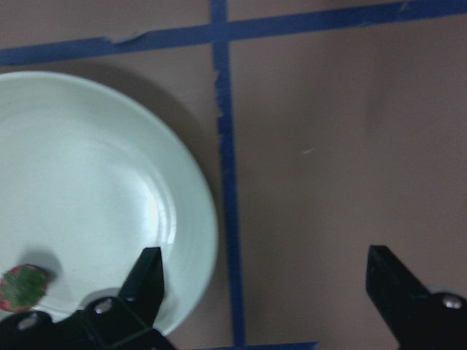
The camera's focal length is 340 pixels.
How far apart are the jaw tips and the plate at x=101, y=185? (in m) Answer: Roughly 0.122 m
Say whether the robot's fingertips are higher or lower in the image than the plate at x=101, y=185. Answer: Lower
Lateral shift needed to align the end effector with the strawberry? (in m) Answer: Left by 0.161 m
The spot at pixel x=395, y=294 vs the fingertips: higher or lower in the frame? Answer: Lower
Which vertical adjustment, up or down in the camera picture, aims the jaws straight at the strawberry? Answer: Down
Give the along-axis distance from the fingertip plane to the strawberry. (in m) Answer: Roughly 0.061 m
